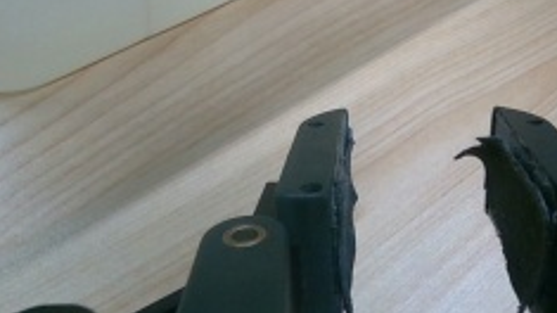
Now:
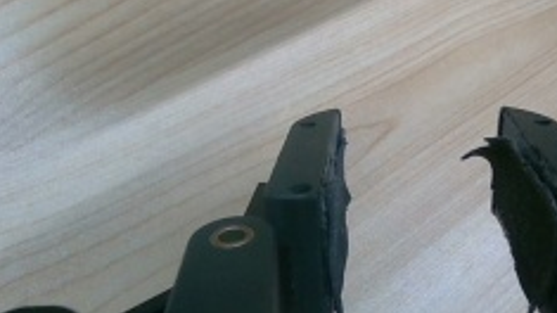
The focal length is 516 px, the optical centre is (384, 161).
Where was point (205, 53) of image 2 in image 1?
[163, 154]
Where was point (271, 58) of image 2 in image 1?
[232, 153]
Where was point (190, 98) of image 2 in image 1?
[149, 203]
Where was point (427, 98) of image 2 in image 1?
[395, 181]
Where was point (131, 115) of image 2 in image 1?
[87, 226]
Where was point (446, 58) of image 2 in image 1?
[414, 137]
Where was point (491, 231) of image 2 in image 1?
out of view
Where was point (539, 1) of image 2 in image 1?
[507, 69]
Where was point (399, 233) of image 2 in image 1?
out of view
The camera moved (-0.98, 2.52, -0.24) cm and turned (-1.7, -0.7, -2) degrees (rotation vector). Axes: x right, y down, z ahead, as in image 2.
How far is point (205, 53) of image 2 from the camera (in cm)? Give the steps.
In image 1: (163, 154)
Lens distortion: small
Corrected for the turn = (163, 154) rotated by (1.7, 0.7, 2) degrees = (171, 131)
Shift in y = 131 − 53 = 78 px
Pixels from centre = 131 − 161 = -30 px
Depth = (focal length × move down − pixels from centre × move ahead) ÷ shift = (516 × 2.52 − (-30) × (-0.24)) ÷ 78 = (1300.32 − 7.2) ÷ 78 = 1293.12 ÷ 78 = 16.6 cm
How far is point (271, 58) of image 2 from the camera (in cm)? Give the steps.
In image 1: (232, 153)
Lens distortion: small
Corrected for the turn = (232, 153) rotated by (1.7, 0.7, 2) degrees = (239, 133)
Shift in y = 133 − 58 = 75 px
Pixels from centre = 133 − 161 = -28 px
Depth = (focal length × move down − pixels from centre × move ahead) ÷ shift = (516 × 2.52 − (-28) × (-0.24)) ÷ 75 = (1300.32 − 6.72) ÷ 75 = 1293.6 ÷ 75 = 17.2 cm
